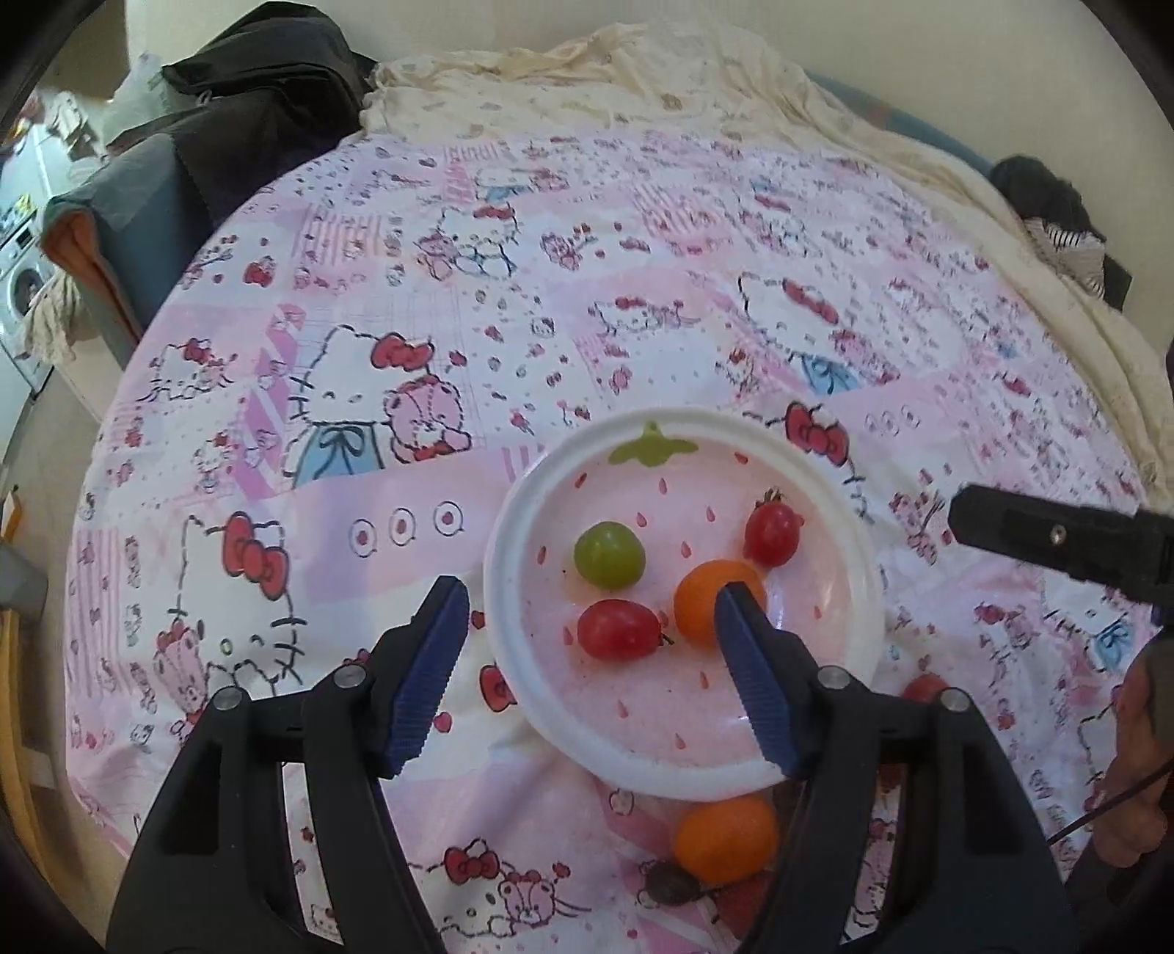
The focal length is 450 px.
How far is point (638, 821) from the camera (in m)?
0.146
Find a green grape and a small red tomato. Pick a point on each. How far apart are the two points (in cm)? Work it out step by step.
Green grape: pixel (609, 555), depth ≈ 19.8 cm
Small red tomato: pixel (617, 630), depth ≈ 18.2 cm
Offset in the image plane ≈ 3.0 cm
Depth offset = 19.8 − 18.2 = 1.6 cm
Distance = √(offset in the image plane² + depth offset²) = √(3.0² + 1.6²) = 3.4 cm
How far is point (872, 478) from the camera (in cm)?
24.6
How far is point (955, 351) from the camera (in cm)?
32.4
